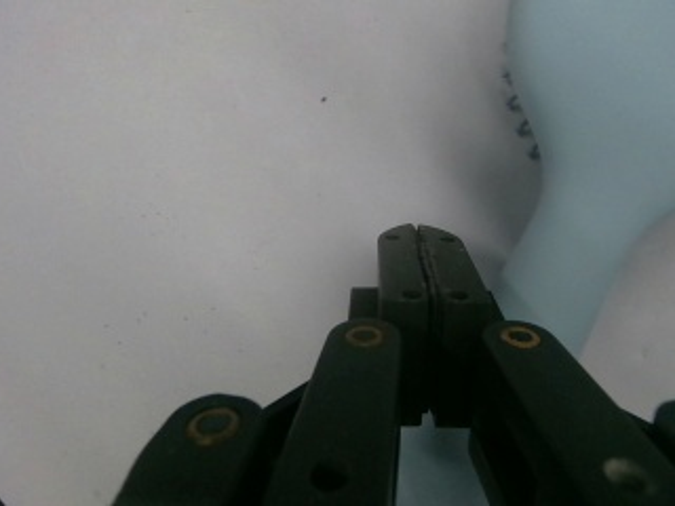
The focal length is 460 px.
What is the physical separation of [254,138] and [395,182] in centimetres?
4.2

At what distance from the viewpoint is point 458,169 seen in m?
0.12

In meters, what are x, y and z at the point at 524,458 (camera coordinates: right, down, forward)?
(0.026, 0.028, 0.061)

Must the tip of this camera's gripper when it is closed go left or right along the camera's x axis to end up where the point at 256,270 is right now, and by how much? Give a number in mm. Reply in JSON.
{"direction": "left", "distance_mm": 41}

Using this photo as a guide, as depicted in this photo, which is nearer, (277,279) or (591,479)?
(591,479)

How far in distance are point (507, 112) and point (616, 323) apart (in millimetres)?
63

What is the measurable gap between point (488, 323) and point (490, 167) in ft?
0.20

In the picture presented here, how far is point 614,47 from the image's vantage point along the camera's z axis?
0.07 m

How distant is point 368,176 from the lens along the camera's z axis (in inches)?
4.93

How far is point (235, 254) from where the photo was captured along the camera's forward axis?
129 mm

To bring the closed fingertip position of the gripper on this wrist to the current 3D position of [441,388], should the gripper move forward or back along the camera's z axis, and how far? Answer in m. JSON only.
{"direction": "back", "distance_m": 0.033}

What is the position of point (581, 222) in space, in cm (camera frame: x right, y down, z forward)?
(4.5, -0.6, 8.1)

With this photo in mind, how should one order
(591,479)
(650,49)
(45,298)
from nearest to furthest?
1. (591,479)
2. (650,49)
3. (45,298)

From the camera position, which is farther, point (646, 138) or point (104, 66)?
point (104, 66)

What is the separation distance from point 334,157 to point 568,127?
61 mm

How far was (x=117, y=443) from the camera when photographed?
0.13 m

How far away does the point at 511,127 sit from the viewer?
121mm

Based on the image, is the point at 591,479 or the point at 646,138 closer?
the point at 591,479

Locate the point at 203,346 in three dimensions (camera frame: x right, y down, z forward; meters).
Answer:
(-0.036, 0.025, 0.127)

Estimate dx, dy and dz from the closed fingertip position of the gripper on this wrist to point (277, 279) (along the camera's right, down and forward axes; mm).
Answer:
(-35, 1, 15)

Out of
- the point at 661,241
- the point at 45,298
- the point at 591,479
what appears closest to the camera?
the point at 591,479

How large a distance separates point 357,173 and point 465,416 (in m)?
0.07

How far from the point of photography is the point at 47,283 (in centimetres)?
13.6

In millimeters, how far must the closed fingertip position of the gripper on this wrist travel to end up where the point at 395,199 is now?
25

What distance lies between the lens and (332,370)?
6.4 centimetres

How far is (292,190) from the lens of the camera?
12.8 cm

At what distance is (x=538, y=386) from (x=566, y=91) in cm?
6.0
